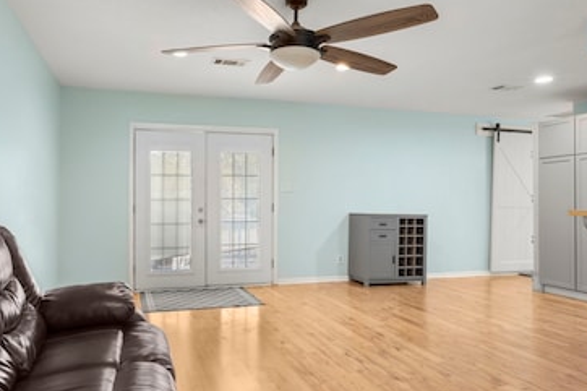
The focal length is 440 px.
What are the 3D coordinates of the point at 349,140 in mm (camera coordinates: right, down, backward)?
(745, -775, -6306)

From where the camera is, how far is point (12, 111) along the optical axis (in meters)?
2.83

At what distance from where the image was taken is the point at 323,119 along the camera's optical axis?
6156 mm

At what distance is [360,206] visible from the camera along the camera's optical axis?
20.9ft

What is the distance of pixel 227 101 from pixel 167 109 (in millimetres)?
781

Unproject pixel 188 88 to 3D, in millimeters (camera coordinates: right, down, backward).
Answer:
(-1256, -1264, -5065)

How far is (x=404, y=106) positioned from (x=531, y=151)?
90.3 inches

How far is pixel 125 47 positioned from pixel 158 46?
297mm

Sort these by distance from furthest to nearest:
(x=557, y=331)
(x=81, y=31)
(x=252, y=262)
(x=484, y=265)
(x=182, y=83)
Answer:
(x=484, y=265) > (x=252, y=262) > (x=182, y=83) > (x=557, y=331) > (x=81, y=31)

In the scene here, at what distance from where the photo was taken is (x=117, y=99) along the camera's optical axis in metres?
5.11

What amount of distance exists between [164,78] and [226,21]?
1.70 metres

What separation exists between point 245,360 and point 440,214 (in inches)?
180

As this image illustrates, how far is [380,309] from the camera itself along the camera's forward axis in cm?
469

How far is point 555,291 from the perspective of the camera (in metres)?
5.73

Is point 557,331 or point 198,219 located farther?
point 198,219

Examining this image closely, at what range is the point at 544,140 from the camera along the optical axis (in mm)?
5889

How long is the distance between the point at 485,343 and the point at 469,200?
3643 millimetres

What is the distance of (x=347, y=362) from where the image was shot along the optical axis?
309 cm

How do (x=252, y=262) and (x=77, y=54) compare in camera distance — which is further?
(x=252, y=262)

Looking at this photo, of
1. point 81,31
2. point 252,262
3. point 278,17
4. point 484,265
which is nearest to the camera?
point 278,17

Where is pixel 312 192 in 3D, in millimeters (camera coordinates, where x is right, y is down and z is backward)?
(220, -44, -6098)

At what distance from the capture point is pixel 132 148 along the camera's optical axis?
5.17 metres

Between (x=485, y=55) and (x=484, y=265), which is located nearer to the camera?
(x=485, y=55)
